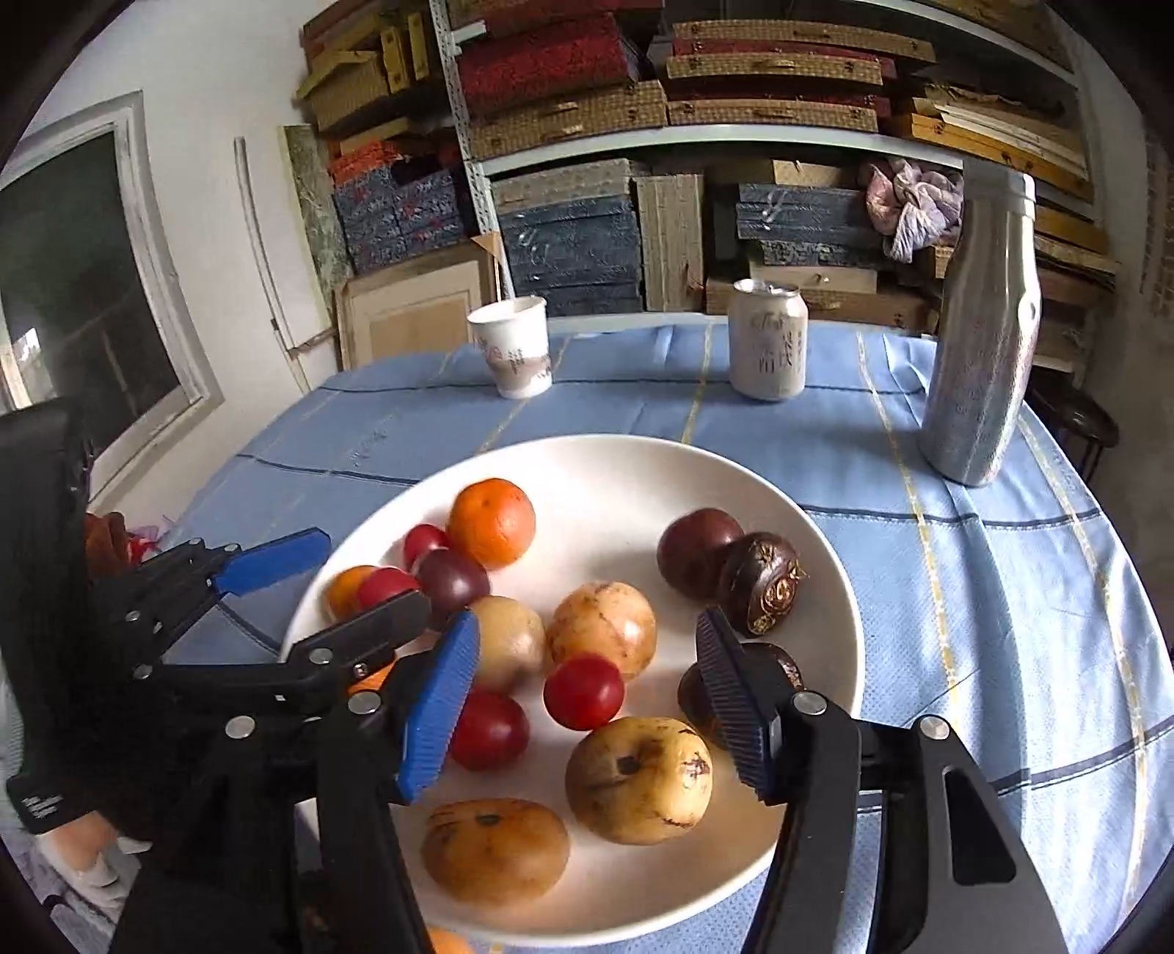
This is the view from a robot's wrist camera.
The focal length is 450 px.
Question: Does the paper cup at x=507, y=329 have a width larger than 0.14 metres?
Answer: No.

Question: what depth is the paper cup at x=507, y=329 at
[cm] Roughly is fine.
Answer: 36

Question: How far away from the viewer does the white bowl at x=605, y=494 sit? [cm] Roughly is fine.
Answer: 26

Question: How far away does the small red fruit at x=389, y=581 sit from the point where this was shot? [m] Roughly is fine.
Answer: 0.17

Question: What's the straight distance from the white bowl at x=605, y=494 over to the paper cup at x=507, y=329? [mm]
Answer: 194

